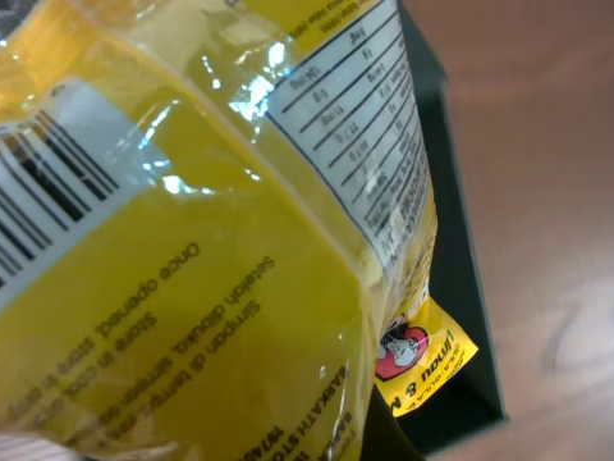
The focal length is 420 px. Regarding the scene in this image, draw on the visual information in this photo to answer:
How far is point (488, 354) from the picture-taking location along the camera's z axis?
0.211 meters

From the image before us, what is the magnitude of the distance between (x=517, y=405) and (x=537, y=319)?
6.8 centimetres

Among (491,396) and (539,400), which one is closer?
(491,396)

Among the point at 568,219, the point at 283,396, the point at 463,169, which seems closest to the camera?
the point at 283,396

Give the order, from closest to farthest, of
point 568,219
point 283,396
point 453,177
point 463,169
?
1. point 283,396
2. point 453,177
3. point 463,169
4. point 568,219

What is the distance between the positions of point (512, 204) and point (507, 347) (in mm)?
110

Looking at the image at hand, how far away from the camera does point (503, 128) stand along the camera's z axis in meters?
0.313

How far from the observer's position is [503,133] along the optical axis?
1.025ft

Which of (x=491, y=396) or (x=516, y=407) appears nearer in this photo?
(x=491, y=396)

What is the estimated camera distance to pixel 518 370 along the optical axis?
0.313 meters

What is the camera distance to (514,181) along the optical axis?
1.034 ft

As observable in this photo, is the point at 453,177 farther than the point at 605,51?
No

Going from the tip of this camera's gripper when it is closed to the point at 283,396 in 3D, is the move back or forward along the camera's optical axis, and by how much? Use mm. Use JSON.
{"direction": "back", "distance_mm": 30}

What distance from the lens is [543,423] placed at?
1.048 ft

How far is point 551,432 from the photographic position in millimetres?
322

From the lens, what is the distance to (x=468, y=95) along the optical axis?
30.4cm

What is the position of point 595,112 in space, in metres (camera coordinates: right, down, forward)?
(0.246, -0.101, 0.342)

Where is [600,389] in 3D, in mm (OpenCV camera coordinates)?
(249, 135, 338)

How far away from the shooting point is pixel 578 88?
0.337 meters

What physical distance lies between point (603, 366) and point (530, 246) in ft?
0.428

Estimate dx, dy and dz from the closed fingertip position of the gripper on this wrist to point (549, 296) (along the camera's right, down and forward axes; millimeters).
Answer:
(191, 19, 228)

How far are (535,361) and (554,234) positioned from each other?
10.2cm

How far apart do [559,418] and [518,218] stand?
0.546ft

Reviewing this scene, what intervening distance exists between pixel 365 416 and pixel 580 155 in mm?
361

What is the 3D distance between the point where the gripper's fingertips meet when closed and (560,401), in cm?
32.4

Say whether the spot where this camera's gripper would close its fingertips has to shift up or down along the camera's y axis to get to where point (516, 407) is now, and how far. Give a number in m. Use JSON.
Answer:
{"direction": "down", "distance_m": 0.103}

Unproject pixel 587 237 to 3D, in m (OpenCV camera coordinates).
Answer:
(0.235, 0.006, 0.337)
